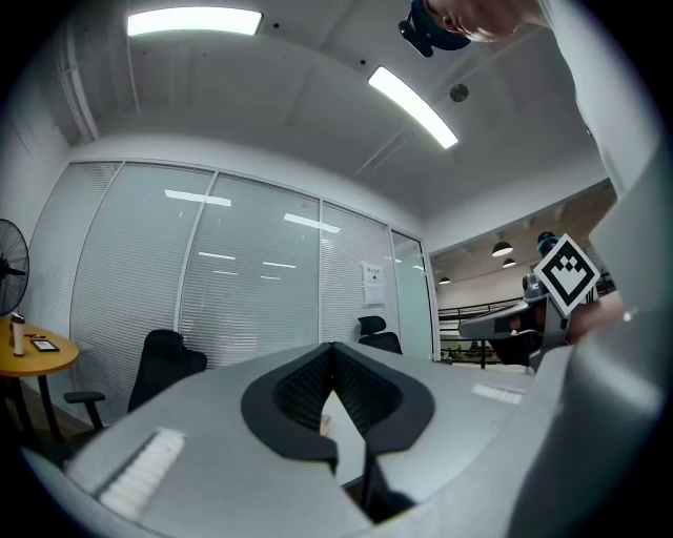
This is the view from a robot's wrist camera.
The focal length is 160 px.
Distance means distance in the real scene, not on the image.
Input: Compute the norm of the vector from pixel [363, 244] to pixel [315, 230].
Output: 2 feet.
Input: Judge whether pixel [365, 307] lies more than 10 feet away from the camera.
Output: Nope.
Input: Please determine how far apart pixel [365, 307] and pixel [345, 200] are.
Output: 4 feet.
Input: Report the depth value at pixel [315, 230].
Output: 5 feet.
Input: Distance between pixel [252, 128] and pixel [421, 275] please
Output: 11 feet.
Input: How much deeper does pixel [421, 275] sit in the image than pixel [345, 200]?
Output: 2 feet.
